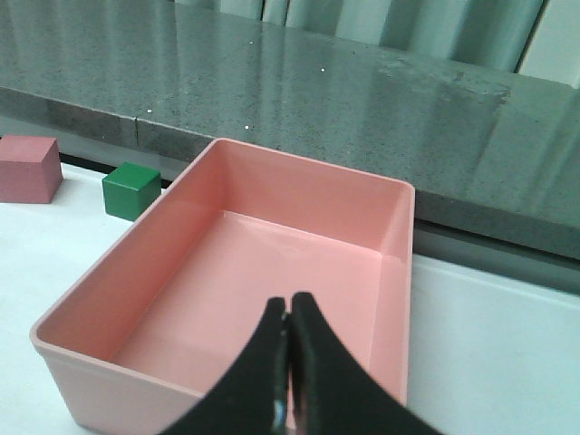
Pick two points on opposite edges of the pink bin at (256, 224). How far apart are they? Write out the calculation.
True size ~ 25.5 cm
Edges: (76, 282), (409, 295)
Size in the image = sqrt((409 - 76)**2 + (295 - 282)**2) = 333 px
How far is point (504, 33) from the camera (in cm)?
100.9
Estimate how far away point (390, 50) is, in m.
1.04
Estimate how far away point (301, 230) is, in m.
0.57
